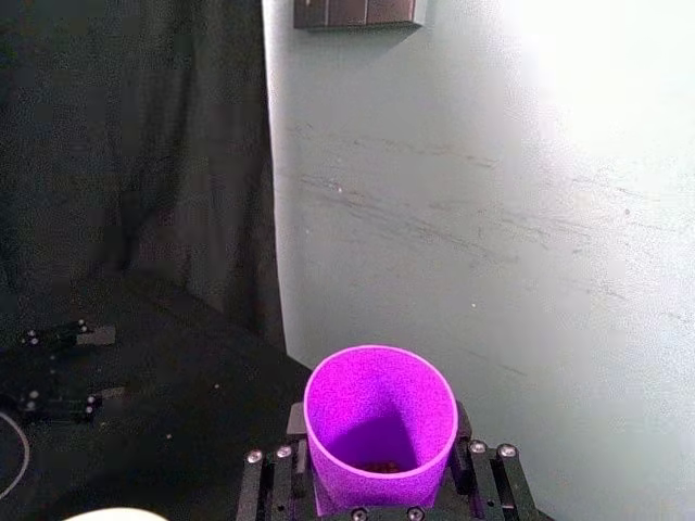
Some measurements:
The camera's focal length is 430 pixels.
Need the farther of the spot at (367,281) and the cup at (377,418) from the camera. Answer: The spot at (367,281).
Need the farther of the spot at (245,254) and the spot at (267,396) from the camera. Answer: The spot at (245,254).
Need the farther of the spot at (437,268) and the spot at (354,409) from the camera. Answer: The spot at (437,268).
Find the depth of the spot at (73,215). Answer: Roughly 77.4 centimetres.
